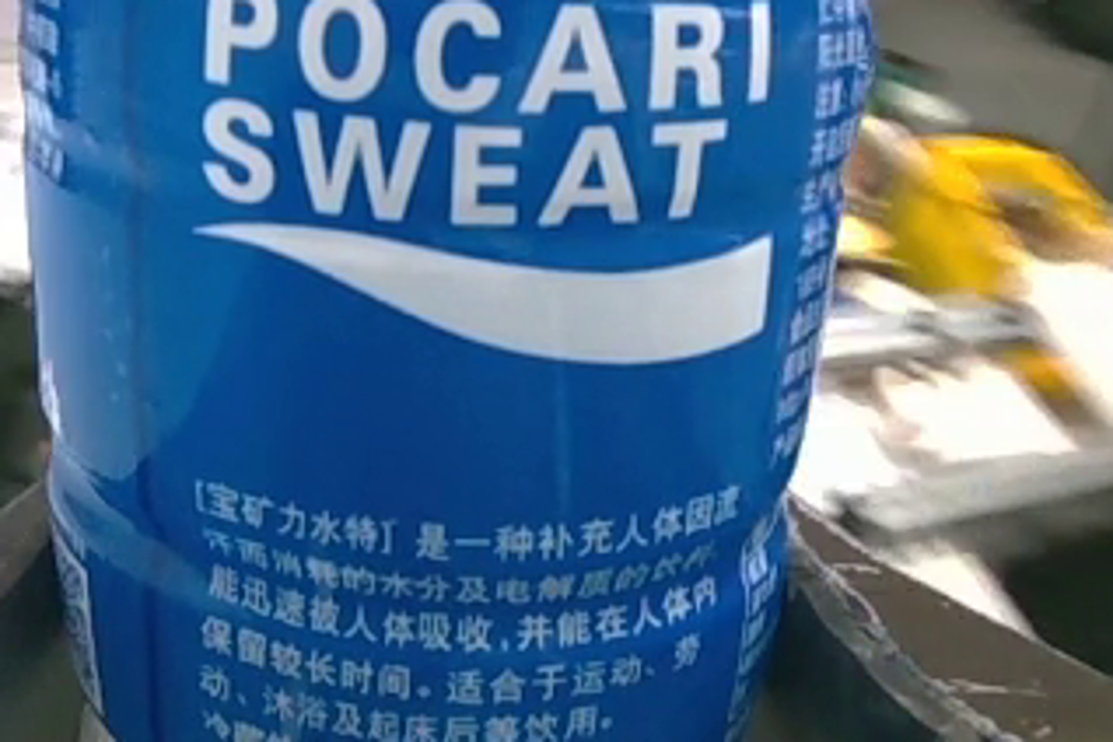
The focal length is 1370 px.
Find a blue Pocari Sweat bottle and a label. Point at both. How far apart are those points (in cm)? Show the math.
Blue Pocari Sweat bottle: at (453, 54), depth ≈ 7.8 cm
Label: at (435, 194), depth ≈ 8.1 cm
Difference in the image plane ≈ 0.8 cm
Depth difference = 8.1 - 7.8 = 0.3 cm
Distance = √(difference in the image plane² + depth difference²) = √(0.8² + 0.3²) = 0.9 cm
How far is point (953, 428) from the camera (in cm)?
86.3
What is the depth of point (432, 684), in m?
0.09
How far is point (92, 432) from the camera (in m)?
0.10
